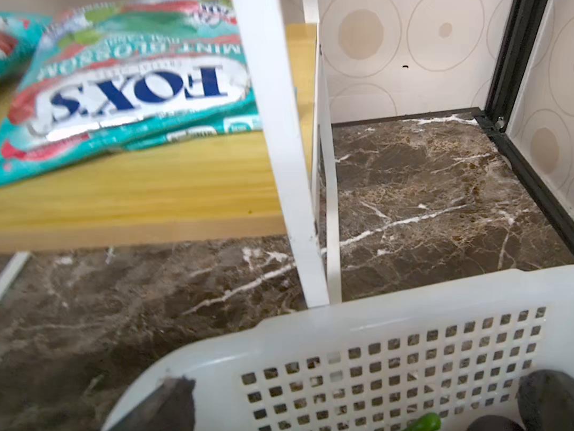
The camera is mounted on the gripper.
Identify whichever of the point at <352, 286> and the point at <58, 124> lies farther from the camera.
the point at <352, 286>
What distance separates the point at <557, 171> from the camera (millimeters)?
384 millimetres
Could you tell me how far apart the point at <403, 212> and the point at <335, 366> really are (millimeters)?
207 millimetres
Please tell me the depth of the point at <23, 106> as seen from the camera. Report lengths in millimeters.
192 millimetres
Check whether the point at <335, 366> lies at a greater depth than the point at <474, 274>. Reply YES or NO.
NO
The point at <403, 212> — depth (millimeters)?
352 millimetres
What's the distance between the point at <352, 286> and the point at <474, 274> (millimeters)?
109 millimetres
If you measured straight from the point at <58, 124> to the point at <23, 106> with a ruler, what would you get (millimeters)?
29 millimetres
